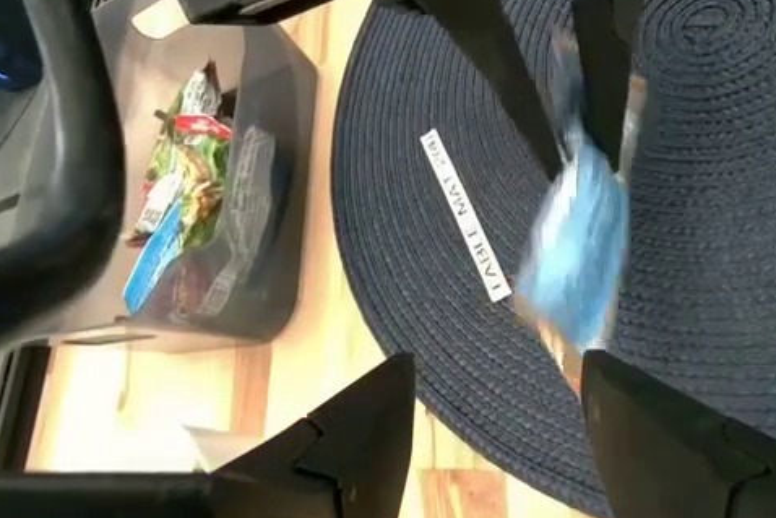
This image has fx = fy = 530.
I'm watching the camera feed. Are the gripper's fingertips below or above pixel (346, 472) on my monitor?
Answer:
above
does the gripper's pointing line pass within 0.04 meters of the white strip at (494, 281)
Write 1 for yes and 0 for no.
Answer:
1
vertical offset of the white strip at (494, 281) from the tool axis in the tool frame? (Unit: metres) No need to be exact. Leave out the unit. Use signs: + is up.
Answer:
-0.02
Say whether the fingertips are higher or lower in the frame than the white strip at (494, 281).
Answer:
lower
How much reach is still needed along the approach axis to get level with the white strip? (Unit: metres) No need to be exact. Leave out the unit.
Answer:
0.12
